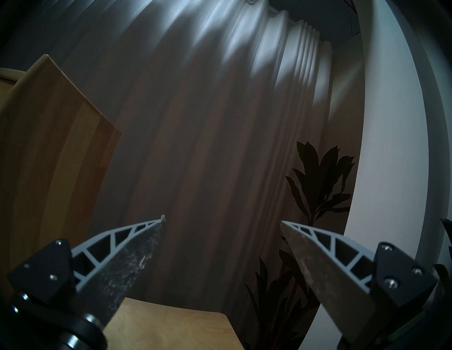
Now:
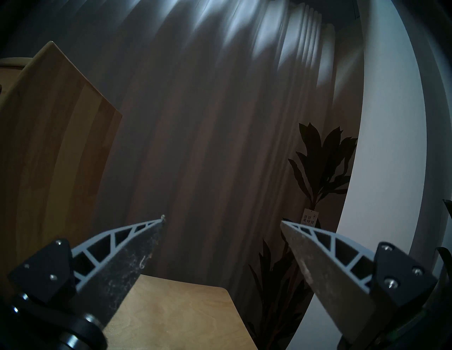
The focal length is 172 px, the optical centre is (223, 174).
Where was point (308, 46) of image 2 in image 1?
[305, 63]
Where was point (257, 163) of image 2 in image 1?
[254, 179]
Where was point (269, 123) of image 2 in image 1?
[266, 139]
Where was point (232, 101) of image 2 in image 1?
[230, 118]
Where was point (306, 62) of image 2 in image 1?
[303, 80]
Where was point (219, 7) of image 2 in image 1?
[219, 23]
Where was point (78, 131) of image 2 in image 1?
[74, 153]
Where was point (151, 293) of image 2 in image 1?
[148, 321]
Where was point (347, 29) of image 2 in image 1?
[344, 46]
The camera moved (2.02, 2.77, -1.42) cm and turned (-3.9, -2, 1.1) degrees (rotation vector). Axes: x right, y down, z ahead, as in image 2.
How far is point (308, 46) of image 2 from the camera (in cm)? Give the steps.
Match in image 1: (305, 63)
Lens distortion: too large to triangulate
Depth ≈ 121.6 cm
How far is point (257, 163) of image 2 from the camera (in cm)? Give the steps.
Match in image 1: (254, 179)
Lens distortion: small
Corrected for the turn = (254, 179) rotated by (3.9, 2, -1.1) degrees = (260, 167)
Parallax in y = 167 - 163 = 4 px, too small to triangulate
Depth ≈ 109.6 cm
